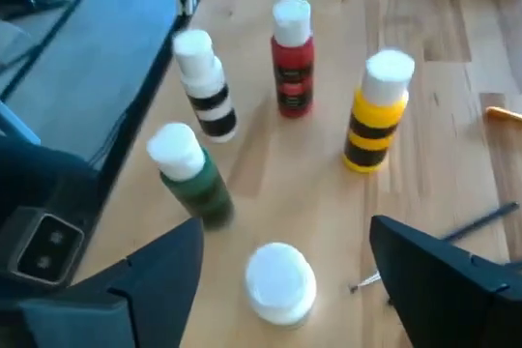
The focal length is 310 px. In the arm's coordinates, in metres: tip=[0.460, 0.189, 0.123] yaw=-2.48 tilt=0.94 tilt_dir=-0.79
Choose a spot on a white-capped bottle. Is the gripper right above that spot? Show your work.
White-capped bottle: pixel (279, 281)
Going straight down, the gripper lands at: (299, 254)
Offset right in the image: about -0.009 m
Offset up in the image: about -0.011 m
Image right, in the arm's axes = (cos(yaw), sin(yaw)) = (cos(-2.48), sin(-2.48)) = (-0.789, -0.614)
Image up, in the arm's axes = (-sin(yaw), cos(yaw)) = (0.614, -0.789)
Move = offset right * image right + offset up * image up = -0.009 * (-0.789, -0.614) + (-0.011) * (0.614, -0.789) = (0.000, 0.014) m
Goal = tip + move = (0.460, 0.189) + (0.000, 0.014) = (0.460, 0.203) m
Length of the move = sqrt(0.000^2 + 0.014^2) = 0.014 m
Lined up (within 0.02 m)? 0.014 < 0.02, so yes
